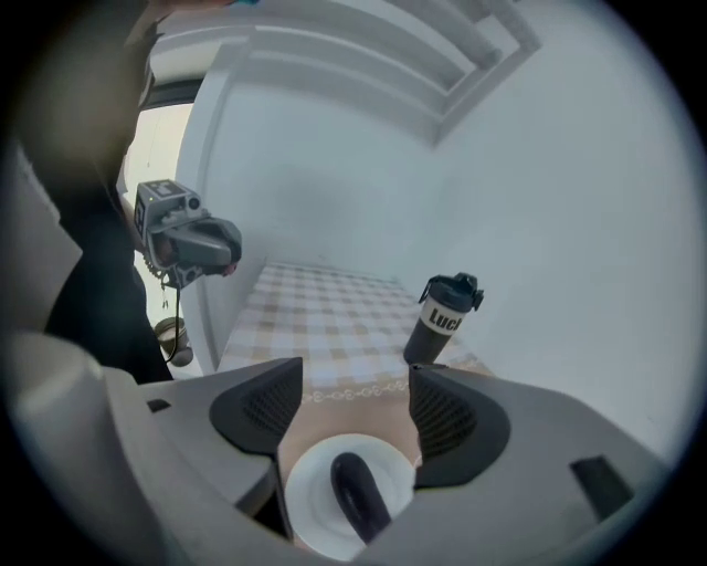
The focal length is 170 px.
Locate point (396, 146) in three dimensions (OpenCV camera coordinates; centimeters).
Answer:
(18.1, -58.4, 60.0)

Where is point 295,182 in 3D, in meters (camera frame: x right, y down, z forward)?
(-0.233, -0.386, 0.585)

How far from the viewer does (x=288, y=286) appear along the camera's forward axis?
0.528 m

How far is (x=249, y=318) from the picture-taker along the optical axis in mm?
339

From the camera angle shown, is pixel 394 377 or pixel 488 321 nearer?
pixel 394 377

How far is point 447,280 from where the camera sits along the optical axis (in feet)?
0.912

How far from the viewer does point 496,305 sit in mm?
383

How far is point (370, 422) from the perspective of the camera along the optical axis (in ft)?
0.666

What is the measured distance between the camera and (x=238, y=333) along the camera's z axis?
29.2cm

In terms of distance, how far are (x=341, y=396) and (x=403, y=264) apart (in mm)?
695

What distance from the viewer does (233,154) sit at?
0.462m

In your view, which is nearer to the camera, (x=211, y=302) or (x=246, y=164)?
(x=246, y=164)

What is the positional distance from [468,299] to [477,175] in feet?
1.629

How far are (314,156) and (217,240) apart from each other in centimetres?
59.3

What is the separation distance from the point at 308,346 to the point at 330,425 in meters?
0.160

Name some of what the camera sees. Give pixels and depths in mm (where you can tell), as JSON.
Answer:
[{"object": "dark purple eggplant", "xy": [356, 498]}, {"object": "dark drinking bottle", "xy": [442, 318], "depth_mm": 274}, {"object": "small white plate", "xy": [309, 492]}]

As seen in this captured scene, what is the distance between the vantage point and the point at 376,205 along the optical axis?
695mm

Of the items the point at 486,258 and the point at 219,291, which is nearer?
the point at 486,258
